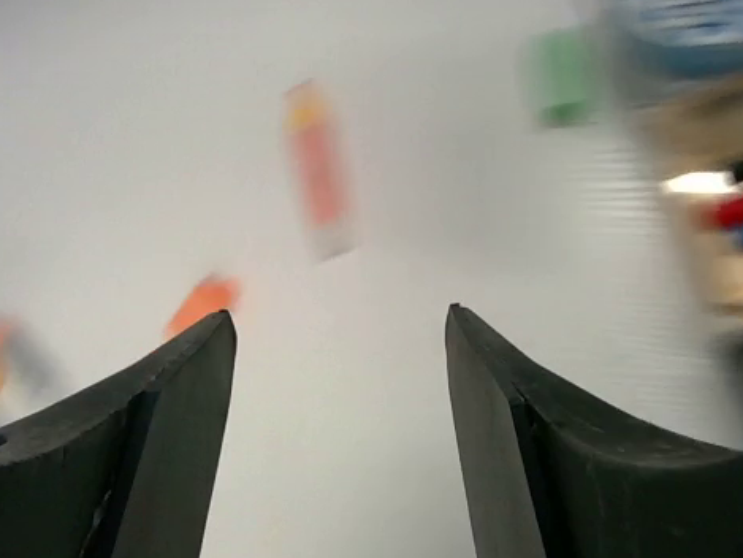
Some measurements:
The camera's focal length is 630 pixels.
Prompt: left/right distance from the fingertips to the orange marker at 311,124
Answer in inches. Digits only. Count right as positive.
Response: -1

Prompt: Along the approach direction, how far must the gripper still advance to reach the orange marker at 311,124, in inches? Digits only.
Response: 8

